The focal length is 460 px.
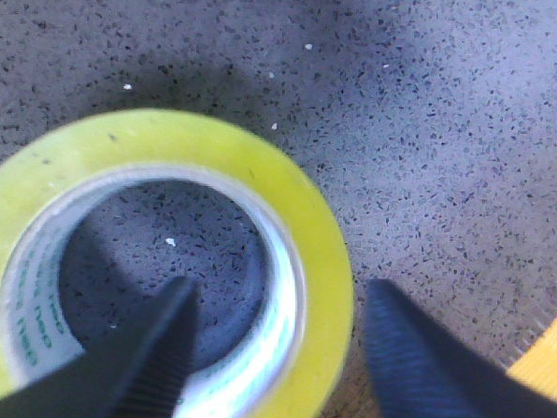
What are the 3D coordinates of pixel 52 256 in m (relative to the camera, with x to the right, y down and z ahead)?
(-0.075, 0.016, 0.156)

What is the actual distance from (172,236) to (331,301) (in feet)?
0.30

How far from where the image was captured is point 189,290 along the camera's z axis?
0.11 metres

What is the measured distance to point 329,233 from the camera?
0.14 m

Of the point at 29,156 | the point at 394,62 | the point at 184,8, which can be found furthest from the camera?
the point at 394,62

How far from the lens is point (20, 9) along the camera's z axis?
155mm

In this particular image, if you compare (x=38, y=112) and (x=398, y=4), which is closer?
(x=38, y=112)

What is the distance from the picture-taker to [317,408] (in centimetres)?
14.2

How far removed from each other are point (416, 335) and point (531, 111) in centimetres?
16.2

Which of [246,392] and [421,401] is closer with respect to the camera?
[421,401]

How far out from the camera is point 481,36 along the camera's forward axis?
19.7 cm

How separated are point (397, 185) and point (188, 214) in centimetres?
8.8

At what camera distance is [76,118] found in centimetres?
16.2

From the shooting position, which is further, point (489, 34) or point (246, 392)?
point (489, 34)

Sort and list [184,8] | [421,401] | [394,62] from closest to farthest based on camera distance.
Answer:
[421,401]
[184,8]
[394,62]

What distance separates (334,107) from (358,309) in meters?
0.09

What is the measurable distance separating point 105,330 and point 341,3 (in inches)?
6.05

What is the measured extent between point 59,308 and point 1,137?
62 millimetres

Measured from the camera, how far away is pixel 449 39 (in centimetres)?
19.4

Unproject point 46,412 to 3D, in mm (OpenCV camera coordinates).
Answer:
(-32, 28, 65)

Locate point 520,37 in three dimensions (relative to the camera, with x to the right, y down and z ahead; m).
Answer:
(0.106, -0.075, 0.202)

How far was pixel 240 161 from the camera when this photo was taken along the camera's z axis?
0.14m

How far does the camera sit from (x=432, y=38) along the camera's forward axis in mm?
191
